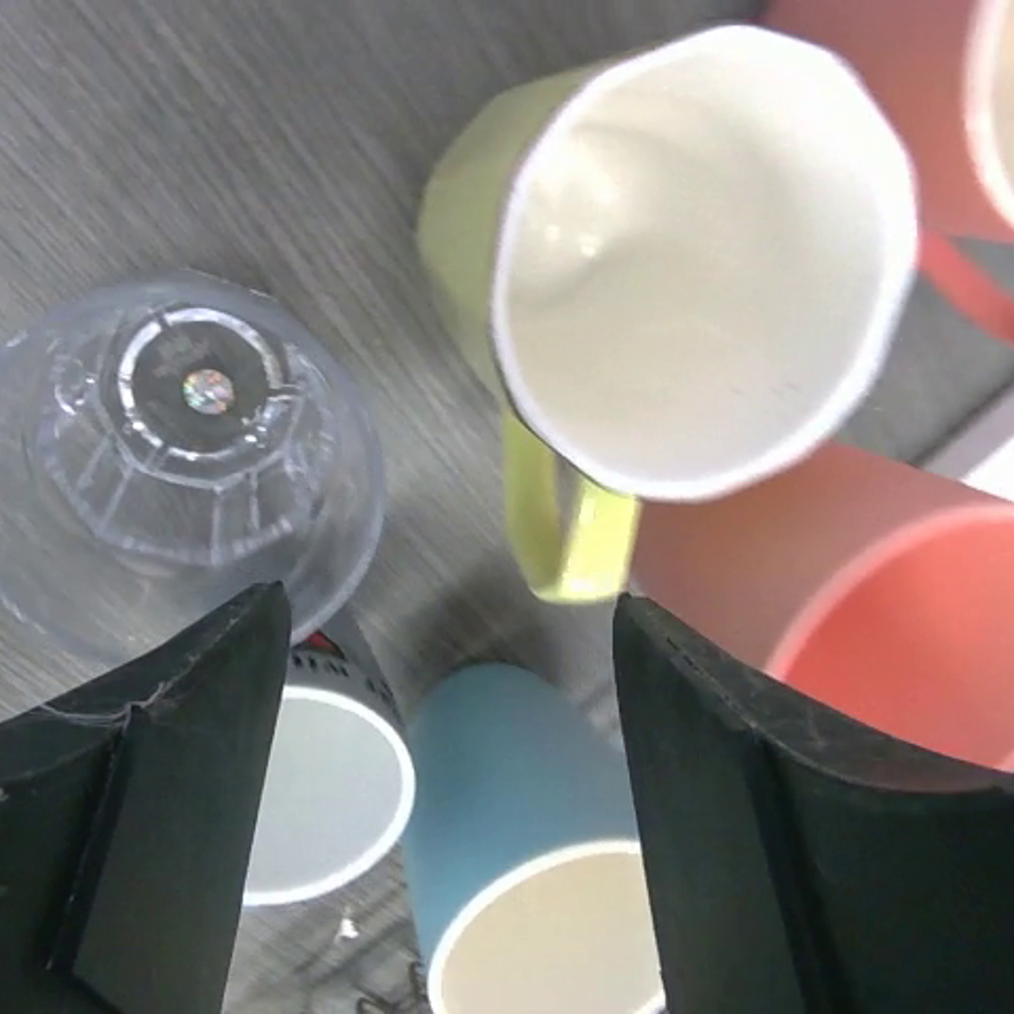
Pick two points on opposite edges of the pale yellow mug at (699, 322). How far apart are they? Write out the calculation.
Physical size ≈ 8.1 cm
Edge pixels: (619, 62), (749, 482)
Size in pixels = √((749 − 619)² + (482 − 62)²) = 440 px
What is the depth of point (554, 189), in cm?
23.1
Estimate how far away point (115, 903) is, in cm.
7.5
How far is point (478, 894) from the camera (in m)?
0.208
